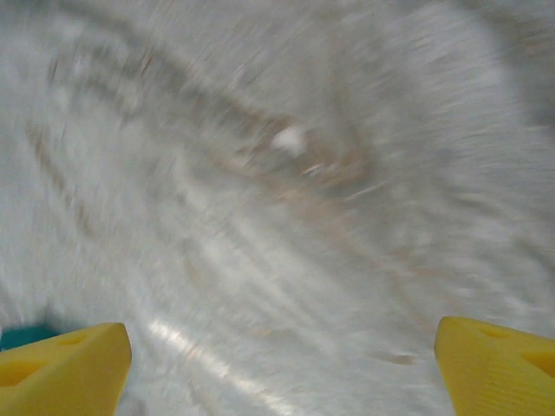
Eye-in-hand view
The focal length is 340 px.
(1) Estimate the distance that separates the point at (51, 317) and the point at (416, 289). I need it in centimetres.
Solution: 26.3 cm
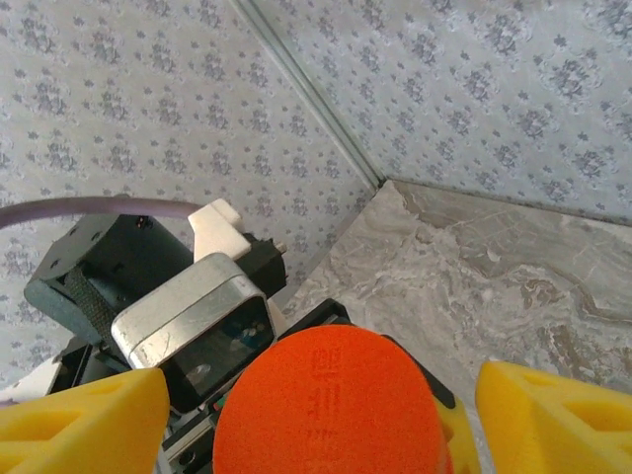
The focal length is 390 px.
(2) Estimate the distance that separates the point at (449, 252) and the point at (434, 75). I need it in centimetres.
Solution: 28.6 cm
